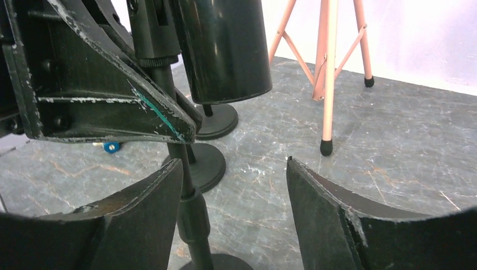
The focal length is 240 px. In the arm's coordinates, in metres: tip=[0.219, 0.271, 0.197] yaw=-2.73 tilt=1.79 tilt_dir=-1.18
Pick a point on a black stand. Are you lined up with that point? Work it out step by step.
Black stand: pixel (221, 119)
Going straight down, the gripper lands: below the picture
Gap right in the picture ≈ -0.051 m
Gap up in the picture ≈ 0.292 m
Picture right, in the arm's axes = (cos(yaw), sin(yaw)) = (cos(-2.73), sin(-2.73)) = (-0.916, -0.400)
Picture up, in the arm's axes = (-sin(yaw), cos(yaw)) = (0.400, -0.916)
Move = gap right · picture right + gap up · picture up = -0.051 · (-0.916, -0.400) + 0.292 · (0.400, -0.916) = (0.164, -0.247) m
Target = tip + move = (0.219, 0.271) + (0.164, -0.247) = (0.383, 0.024) m
Length of the move = √(0.164² + (-0.247)²) = 0.296 m
Lined up (within 0.02 m)? 0.296 ≥ 0.02, so no
